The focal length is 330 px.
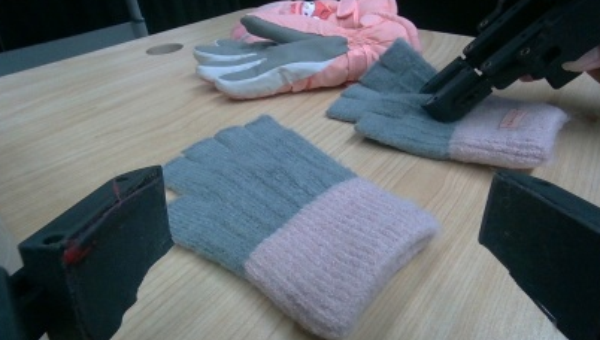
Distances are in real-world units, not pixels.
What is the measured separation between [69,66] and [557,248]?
505mm

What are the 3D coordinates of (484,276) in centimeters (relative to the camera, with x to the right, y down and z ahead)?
(8.2, 4.8, 14.6)

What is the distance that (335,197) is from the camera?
0.543 ft

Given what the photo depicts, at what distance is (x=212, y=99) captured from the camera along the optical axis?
0.30 metres

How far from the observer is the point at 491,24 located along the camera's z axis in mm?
231

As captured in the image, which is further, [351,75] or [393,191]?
[351,75]

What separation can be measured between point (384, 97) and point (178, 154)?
164 mm

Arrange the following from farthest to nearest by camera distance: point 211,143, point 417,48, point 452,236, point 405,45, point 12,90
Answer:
1. point 12,90
2. point 417,48
3. point 405,45
4. point 211,143
5. point 452,236

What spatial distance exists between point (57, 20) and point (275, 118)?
53.42 inches

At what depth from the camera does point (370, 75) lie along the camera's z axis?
274 millimetres

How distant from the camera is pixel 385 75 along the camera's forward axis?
0.27 m

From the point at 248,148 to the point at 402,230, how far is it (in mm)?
117

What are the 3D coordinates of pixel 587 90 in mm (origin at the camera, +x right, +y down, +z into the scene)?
(253, -70, 287)

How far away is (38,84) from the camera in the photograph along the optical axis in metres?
0.36

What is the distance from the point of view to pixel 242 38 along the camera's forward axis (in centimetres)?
36.3

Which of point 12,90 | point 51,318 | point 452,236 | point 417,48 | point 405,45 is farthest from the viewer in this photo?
point 12,90

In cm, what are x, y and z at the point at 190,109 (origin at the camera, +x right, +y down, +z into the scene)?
(-9.9, -5.4, 28.9)

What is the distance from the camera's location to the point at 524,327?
5.03 inches

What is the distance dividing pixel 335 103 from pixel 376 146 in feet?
0.19

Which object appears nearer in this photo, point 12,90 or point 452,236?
point 452,236

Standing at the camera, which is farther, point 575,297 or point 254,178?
point 254,178

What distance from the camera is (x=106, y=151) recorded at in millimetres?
240

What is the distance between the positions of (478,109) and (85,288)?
249 mm
